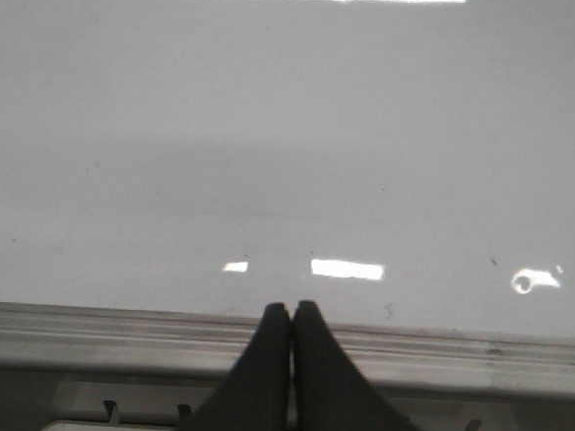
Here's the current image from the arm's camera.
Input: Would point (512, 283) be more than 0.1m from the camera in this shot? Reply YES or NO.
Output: YES
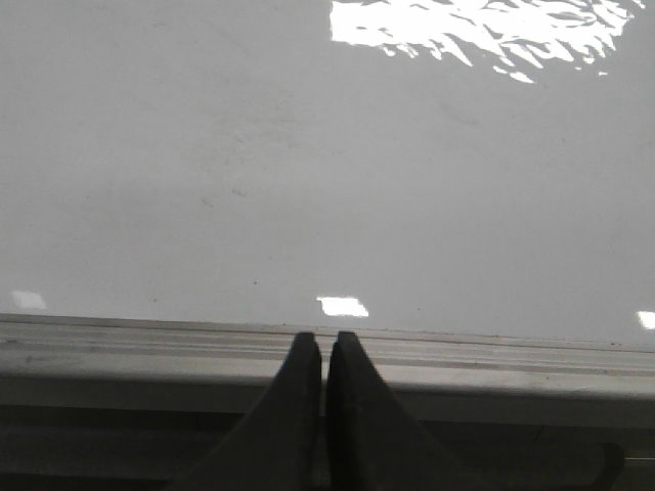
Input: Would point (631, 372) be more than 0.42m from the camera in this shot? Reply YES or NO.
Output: NO
